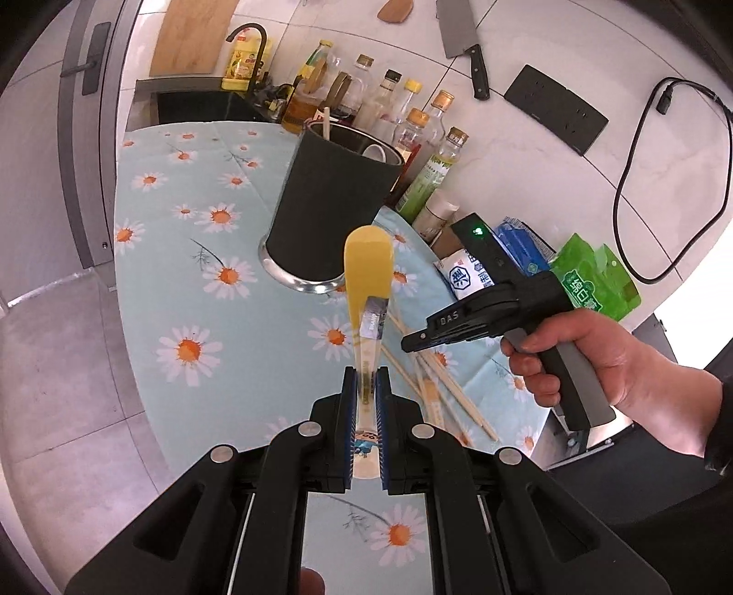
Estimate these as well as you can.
**Question:** Am I right that point [328, 355] is closer to the camera than point [197, 427], or not?
**Answer:** no

**Question:** the depth at point [236, 215]?
**Answer:** 337 mm

**Question:** Where along the depth axis is point [500, 353], counting from the camera?
**Answer:** 404 mm

